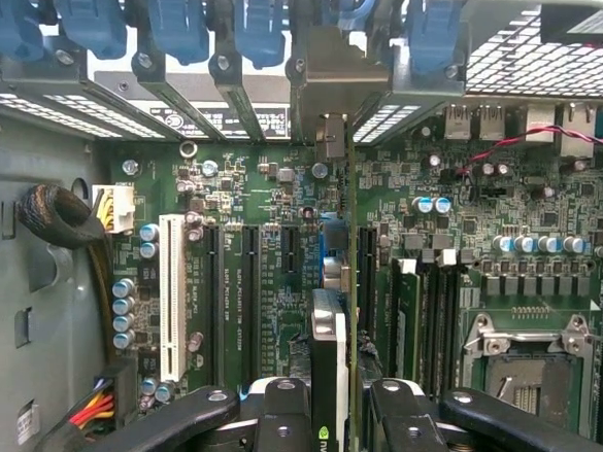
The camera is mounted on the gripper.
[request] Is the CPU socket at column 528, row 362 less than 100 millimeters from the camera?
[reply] No
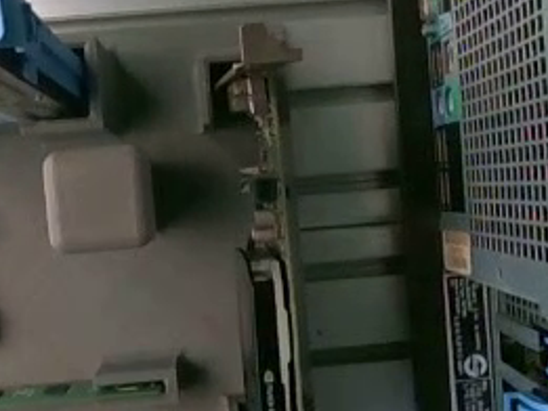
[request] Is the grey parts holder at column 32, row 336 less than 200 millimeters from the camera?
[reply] No
